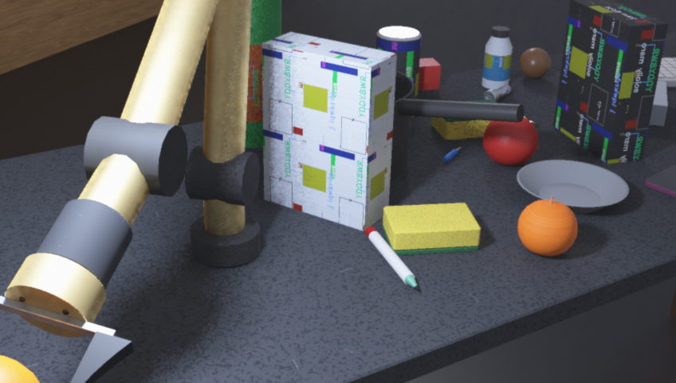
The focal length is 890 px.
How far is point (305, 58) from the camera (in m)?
1.027
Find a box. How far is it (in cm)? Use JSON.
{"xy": [328, 128], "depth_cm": 104.6}
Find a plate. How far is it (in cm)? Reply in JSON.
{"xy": [573, 184], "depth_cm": 119.9}
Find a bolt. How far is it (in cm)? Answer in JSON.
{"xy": [497, 93], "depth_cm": 147.3}
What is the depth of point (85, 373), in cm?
60.8
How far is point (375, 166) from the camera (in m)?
1.056
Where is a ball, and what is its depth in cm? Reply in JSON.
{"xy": [535, 63], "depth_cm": 157.6}
